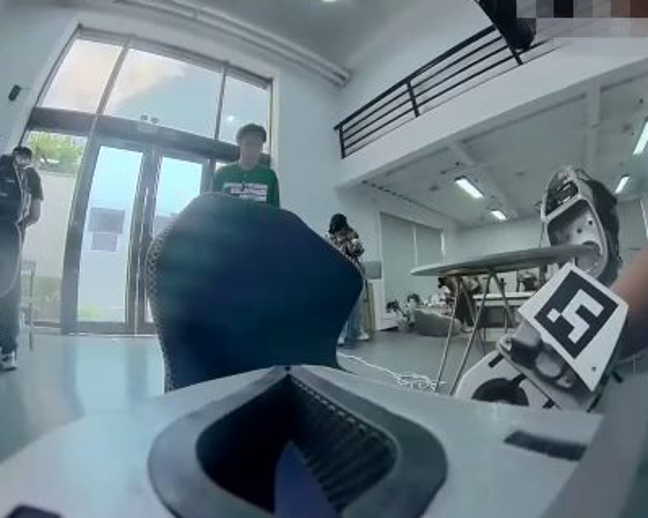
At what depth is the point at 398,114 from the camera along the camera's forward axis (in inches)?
133.20

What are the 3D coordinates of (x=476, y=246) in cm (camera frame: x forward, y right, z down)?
(684.2, 451.0, -33.9)

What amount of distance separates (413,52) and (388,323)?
15.646ft

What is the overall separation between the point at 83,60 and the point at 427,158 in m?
5.475

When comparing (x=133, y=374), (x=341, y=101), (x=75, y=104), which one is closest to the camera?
(x=133, y=374)

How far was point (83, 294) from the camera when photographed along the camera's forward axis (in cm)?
191.4

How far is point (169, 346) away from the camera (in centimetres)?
31.2

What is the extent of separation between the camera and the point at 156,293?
0.934ft

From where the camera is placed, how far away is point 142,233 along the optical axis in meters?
2.403

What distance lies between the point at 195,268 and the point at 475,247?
8.025 meters

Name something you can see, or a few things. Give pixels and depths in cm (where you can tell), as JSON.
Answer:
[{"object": "chair", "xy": [249, 297], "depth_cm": 40.4}, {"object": "glass doors", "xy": [109, 237]}]

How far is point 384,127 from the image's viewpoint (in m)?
3.585

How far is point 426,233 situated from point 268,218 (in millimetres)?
6767

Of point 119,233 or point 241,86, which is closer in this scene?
point 119,233

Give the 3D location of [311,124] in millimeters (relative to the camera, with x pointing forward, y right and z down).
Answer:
(3947, -173, -2360)

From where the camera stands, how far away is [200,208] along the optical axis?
401 millimetres

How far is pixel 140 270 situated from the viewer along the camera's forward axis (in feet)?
7.765

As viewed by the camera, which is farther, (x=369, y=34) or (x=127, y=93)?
(x=369, y=34)
